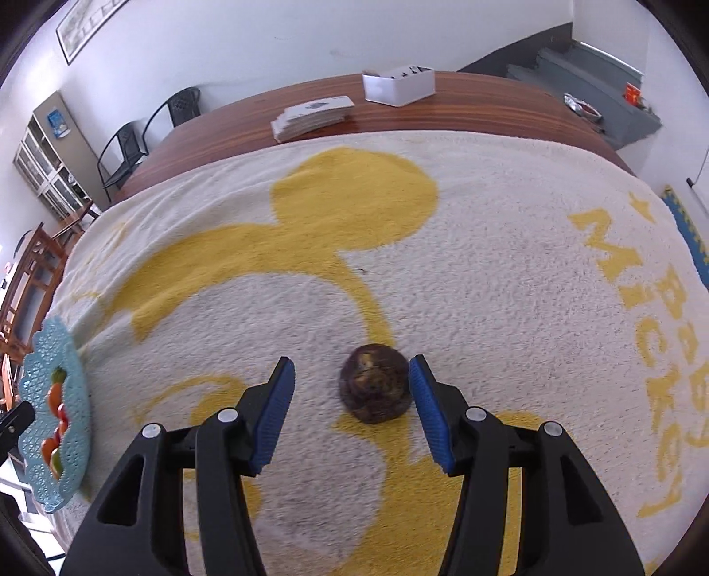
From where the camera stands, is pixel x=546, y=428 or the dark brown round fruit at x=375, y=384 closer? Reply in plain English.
Between pixel x=546, y=428 and the dark brown round fruit at x=375, y=384, the one that comes first in depth is pixel x=546, y=428.
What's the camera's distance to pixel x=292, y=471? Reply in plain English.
Pixel x=292, y=471 lies at roughly 12.2 centimetres from the camera.
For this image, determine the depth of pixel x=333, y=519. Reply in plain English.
The depth of pixel x=333, y=519 is 10.5 centimetres.
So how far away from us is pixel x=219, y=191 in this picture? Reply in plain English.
Pixel x=219, y=191 is at a depth of 27.2 centimetres.
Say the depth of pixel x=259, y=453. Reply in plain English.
The estimated depth of pixel x=259, y=453 from the camera is 6.7 centimetres.
